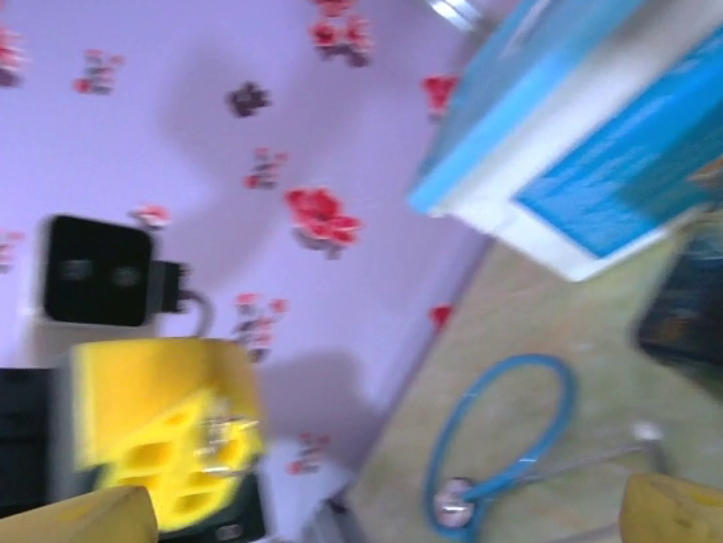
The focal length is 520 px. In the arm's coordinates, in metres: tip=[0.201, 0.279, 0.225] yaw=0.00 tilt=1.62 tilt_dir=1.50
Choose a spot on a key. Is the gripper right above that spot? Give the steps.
Key: at (232, 431)
Where the gripper would land: below the picture
Offset right in the picture ≈ -0.033 m
Offset up in the picture ≈ 0.042 m
Picture right, in the arm's axes = (cos(yaw), sin(yaw)) = (cos(0.00), sin(0.00)) = (1.000, 0.000)
Picture up, in the arm's axes = (-sin(yaw), cos(yaw)) = (0.000, 1.000)
Move = offset right × picture right + offset up × picture up = -0.033 × (1.000, 0.000) + 0.042 × (0.000, 1.000) = (-0.033, 0.042) m
New position = tip + move = (0.201, 0.279) + (-0.033, 0.042) = (0.168, 0.321) m
Distance to move = √((-0.033)² + 0.042²) = 0.053 m
Lined up (within 0.02 m)? 0.053 ≥ 0.02, so no
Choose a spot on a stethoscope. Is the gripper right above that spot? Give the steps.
Stethoscope: at (494, 477)
Where the gripper would land: below the picture
Offset right in the picture ≈ -0.110 m
Offset up in the picture ≈ 0.258 m
Picture right, in the arm's axes = (cos(yaw), sin(yaw)) = (cos(0.00), sin(0.00)) = (1.000, 0.000)
Picture up, in the arm's axes = (-sin(yaw), cos(yaw)) = (0.000, 1.000)
Move = offset right × picture right + offset up × picture up = -0.110 × (1.000, 0.000) + 0.258 × (0.000, 1.000) = (-0.110, 0.258) m
New position = tip + move = (0.201, 0.279) + (-0.110, 0.258) = (0.091, 0.537) m
Distance to move = √((-0.110)² + 0.258²) = 0.280 m
Lined up (within 0.02 m)? 0.280 ≥ 0.02, so no
